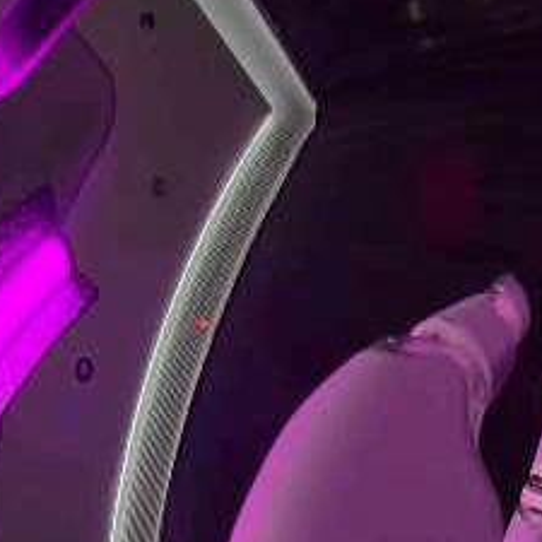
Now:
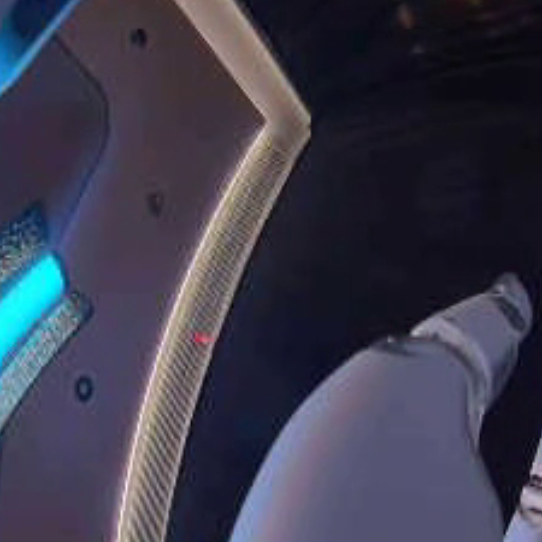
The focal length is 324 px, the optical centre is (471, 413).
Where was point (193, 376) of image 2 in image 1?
[193, 361]
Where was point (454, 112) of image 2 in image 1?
[459, 108]
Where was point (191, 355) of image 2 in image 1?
[191, 340]
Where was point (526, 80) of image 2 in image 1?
[532, 80]
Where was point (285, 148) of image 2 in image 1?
[289, 136]
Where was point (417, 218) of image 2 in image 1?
[420, 212]
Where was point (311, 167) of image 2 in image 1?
[316, 157]
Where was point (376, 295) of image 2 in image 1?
[378, 287]
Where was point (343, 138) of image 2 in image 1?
[348, 129]
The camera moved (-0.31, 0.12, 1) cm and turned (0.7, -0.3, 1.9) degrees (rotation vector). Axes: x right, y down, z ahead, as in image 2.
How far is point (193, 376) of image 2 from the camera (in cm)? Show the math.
Match in image 1: (193, 361)
Lens distortion: too large to triangulate
Depth by eye ≈ 114.5 cm
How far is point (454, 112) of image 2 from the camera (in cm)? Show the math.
Match in image 1: (459, 108)
Lens distortion: too large to triangulate
Depth by eye ≈ 99.5 cm
